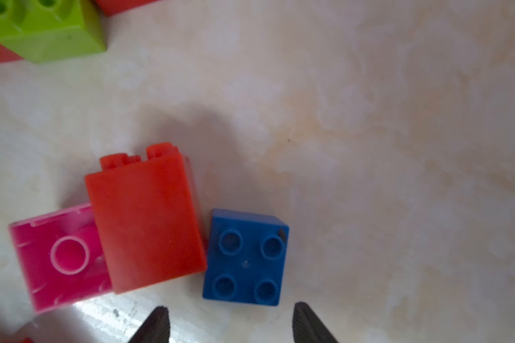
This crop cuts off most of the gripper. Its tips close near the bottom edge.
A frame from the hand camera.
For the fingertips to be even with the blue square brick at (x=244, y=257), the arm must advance 11 millimeters.
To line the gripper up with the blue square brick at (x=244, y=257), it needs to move 5 millimeters right.
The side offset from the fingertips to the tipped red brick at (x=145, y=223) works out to 30 millimeters left.
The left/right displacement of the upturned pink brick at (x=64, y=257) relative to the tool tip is 63 millimeters left.
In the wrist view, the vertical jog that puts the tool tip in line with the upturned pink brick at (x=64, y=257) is 26 millimeters up.
